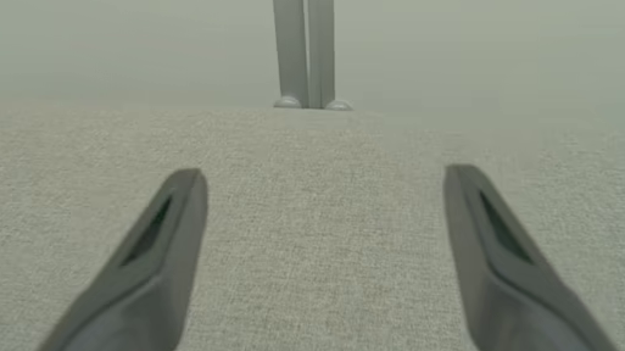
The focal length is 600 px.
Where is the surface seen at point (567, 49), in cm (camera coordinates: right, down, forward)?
(30.1, -14.9, 70.4)

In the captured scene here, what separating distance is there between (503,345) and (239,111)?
15.97 inches

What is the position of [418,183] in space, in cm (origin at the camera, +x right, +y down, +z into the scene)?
(6.5, 0.5, 36.7)

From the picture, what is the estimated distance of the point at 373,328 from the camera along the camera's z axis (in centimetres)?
26.8

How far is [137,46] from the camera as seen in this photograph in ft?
2.666

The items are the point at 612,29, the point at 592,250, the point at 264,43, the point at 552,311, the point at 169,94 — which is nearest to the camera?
the point at 552,311

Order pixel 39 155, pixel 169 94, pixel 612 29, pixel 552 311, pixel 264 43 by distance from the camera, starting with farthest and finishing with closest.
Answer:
1. pixel 169 94
2. pixel 264 43
3. pixel 612 29
4. pixel 39 155
5. pixel 552 311

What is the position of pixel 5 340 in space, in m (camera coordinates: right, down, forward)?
(-0.136, 0.073, 0.268)

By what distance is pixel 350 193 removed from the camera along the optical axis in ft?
1.171

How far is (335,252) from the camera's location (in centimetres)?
31.0

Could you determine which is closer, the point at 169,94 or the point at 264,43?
the point at 264,43

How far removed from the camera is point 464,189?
0.101 m

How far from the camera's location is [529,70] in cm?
72.6

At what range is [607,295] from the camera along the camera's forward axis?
0.283 m

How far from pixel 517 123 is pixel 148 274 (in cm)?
40.4

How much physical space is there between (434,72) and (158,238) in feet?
2.280

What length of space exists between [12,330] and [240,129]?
0.708ft

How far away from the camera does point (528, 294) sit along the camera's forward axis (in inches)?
3.18

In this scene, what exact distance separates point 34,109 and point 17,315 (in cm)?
26.1

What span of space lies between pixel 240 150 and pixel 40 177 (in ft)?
0.425

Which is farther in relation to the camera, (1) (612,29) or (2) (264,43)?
(2) (264,43)

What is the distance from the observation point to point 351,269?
0.299 meters

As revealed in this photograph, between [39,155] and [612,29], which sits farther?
[612,29]
